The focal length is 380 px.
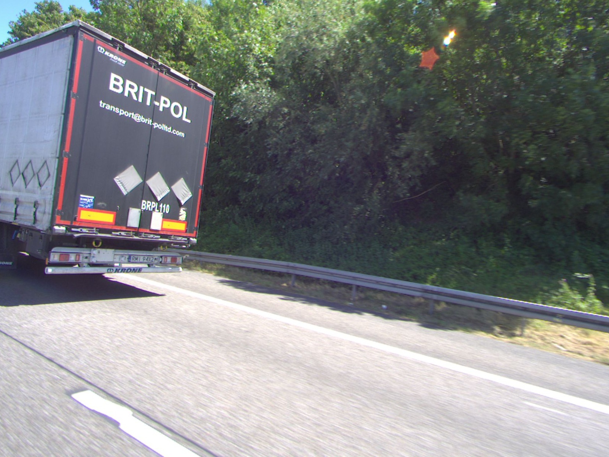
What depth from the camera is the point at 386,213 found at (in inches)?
593

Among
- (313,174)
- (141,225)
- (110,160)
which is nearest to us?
(110,160)

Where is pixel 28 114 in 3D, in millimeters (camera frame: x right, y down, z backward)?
(-4279, -1707, -6067)

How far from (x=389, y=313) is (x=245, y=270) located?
262 inches

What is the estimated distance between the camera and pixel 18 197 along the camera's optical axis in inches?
239

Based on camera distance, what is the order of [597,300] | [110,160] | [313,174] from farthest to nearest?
[313,174]
[597,300]
[110,160]

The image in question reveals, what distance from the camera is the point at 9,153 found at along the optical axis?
6.37 m

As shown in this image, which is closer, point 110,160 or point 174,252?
point 110,160

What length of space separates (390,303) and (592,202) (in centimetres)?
614

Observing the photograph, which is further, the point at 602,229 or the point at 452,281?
the point at 602,229

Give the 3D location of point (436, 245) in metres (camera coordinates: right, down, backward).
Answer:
(4.62, 0.57, -12.97)

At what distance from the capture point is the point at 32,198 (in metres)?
5.85

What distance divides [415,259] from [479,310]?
268 cm

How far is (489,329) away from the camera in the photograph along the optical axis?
8.36m

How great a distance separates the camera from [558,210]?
1067cm

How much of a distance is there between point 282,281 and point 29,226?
769cm

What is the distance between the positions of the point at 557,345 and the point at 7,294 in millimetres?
10014

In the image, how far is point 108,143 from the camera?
191 inches

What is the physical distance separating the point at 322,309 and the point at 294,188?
8.51 metres

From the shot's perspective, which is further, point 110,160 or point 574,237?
point 574,237

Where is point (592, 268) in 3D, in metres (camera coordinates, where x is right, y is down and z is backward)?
(8.34, 1.10, -10.51)

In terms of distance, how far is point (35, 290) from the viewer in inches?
264

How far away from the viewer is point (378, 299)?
10.2 metres
